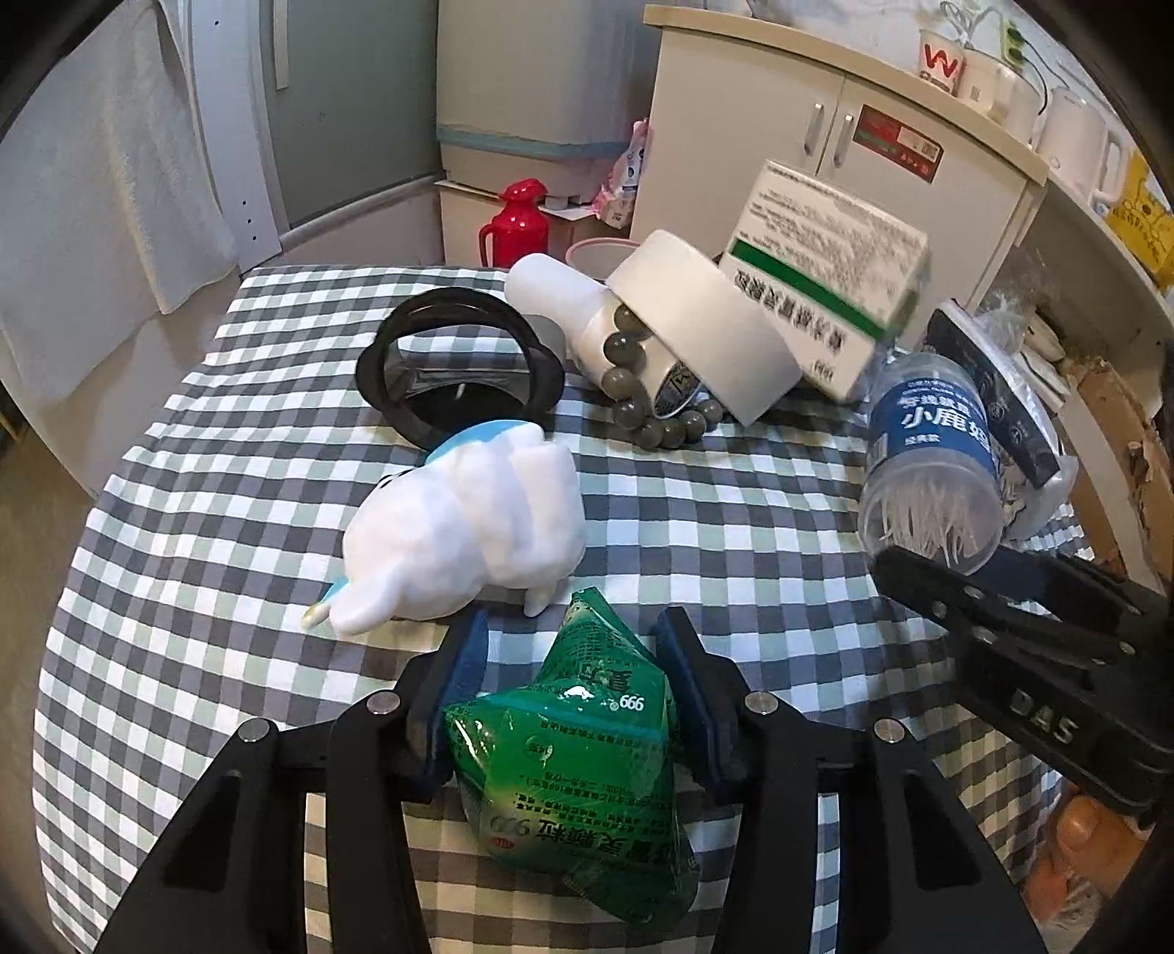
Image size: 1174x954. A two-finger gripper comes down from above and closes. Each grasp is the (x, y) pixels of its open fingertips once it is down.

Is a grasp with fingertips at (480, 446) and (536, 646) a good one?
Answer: Yes

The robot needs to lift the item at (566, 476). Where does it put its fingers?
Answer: [[336, 544], [633, 571]]

